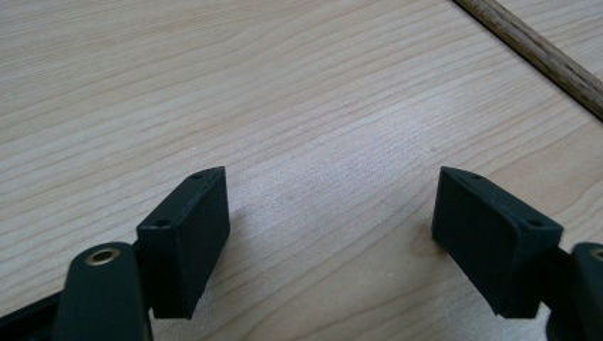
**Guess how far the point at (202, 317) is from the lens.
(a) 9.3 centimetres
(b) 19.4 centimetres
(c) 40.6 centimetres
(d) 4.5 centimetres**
a

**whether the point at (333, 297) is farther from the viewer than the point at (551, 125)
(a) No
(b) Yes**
a

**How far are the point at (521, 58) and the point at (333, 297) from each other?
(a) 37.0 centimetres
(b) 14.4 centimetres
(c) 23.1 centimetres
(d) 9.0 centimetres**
b

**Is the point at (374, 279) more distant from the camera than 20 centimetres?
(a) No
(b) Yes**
a

